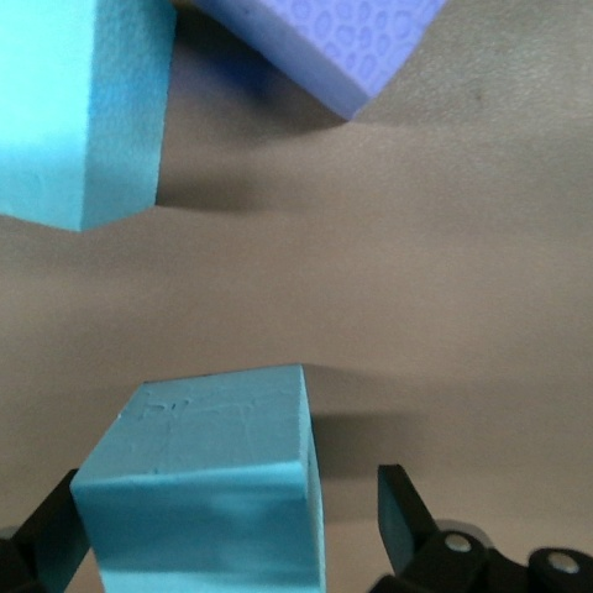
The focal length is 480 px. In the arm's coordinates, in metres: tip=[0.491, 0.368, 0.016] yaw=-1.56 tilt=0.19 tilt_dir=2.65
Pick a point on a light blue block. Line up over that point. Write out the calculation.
Light blue block: at (206, 496)
Spot straight below the gripper: (238, 472)
Error right in the image: about -0.001 m
Error up in the image: about 0.025 m (measured parallel to the ground, though from here the point appears below the landing spot)
Image right, in the arm's axes = (cos(yaw), sin(yaw)) = (cos(-1.56), sin(-1.56)) = (0.011, -1.000)
Image up, in the arm's axes = (-sin(yaw), cos(yaw)) = (1.000, 0.011)
Move = error right * image right + error up * image up = -0.001 * (0.011, -1.000) + 0.025 * (1.000, 0.011) = (0.025, 0.001) m
Goal = tip + move = (0.491, 0.368) + (0.025, 0.001) = (0.516, 0.369) m
Length of the move = sqrt(0.025^2 + 0.001^2) = 0.025 m
Lined up already (within 0.02 m)? 0.025 >= 0.02, so no
